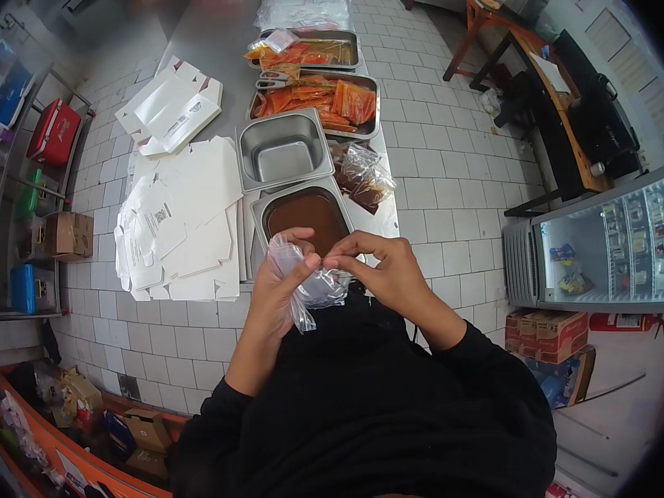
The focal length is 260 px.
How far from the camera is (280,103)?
21.26 inches

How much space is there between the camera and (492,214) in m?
1.486

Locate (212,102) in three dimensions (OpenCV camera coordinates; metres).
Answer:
(-0.304, -0.381, 0.530)

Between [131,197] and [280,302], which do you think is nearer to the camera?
[280,302]

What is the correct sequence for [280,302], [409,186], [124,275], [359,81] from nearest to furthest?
[280,302]
[124,275]
[359,81]
[409,186]

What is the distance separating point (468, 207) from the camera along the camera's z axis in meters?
1.481

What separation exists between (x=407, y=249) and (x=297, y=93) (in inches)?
18.44

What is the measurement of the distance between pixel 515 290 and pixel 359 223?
1.366m

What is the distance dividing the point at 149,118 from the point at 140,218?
318 mm

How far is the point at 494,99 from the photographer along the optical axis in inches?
59.28

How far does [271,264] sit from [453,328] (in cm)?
24.0

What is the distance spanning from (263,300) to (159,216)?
0.402 m

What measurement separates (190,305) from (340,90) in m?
1.337

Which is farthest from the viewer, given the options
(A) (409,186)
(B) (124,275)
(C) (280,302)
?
(A) (409,186)

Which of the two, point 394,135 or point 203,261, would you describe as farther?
point 394,135

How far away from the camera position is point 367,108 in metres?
0.539

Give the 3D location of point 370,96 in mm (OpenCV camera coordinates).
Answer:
(100, -372, 544)

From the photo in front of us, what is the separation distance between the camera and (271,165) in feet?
1.746

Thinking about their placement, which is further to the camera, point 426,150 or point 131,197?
point 426,150

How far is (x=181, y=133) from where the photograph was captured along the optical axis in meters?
0.523

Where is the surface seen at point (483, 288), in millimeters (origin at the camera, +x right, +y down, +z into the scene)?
(981, 255, 1426)

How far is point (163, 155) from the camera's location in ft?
1.720

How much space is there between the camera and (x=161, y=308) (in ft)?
4.153
